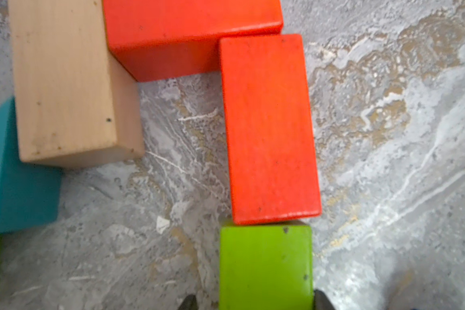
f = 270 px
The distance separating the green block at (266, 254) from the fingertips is 22mm.
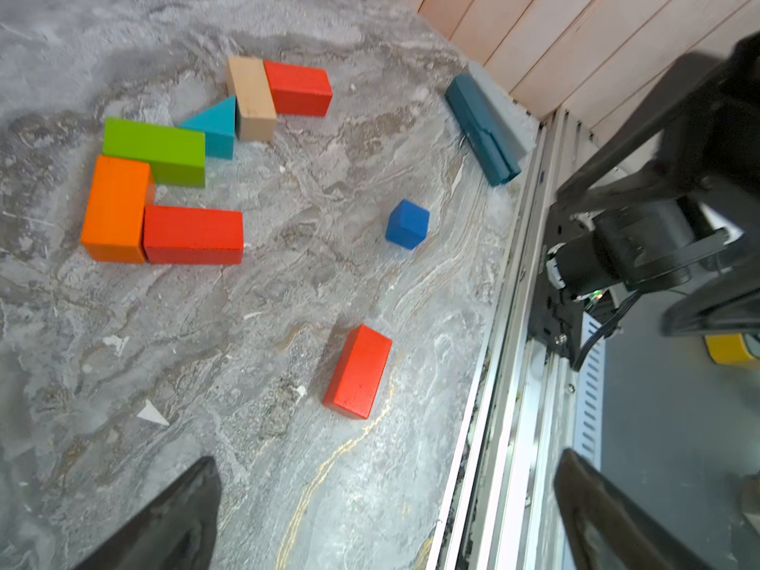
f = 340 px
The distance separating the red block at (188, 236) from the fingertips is 201mm.
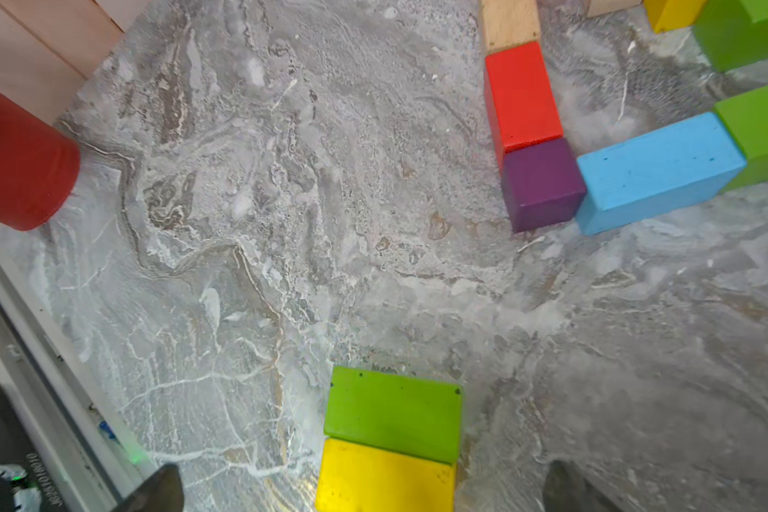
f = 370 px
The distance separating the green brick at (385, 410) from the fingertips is 69mm.
